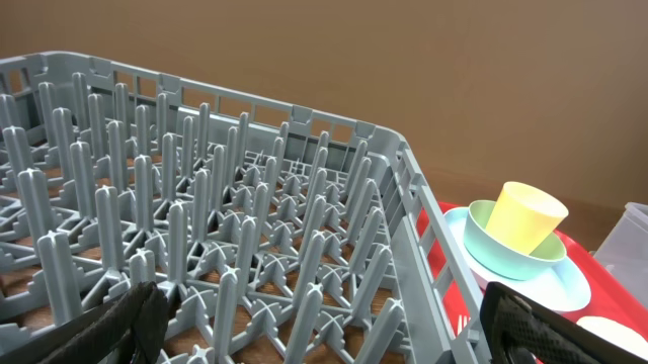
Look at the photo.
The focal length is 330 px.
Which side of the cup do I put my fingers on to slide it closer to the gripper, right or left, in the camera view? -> Right.
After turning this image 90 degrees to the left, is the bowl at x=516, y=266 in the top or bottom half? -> Top.
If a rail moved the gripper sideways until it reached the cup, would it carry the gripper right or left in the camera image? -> Right.
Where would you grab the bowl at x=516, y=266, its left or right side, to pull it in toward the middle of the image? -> Left.
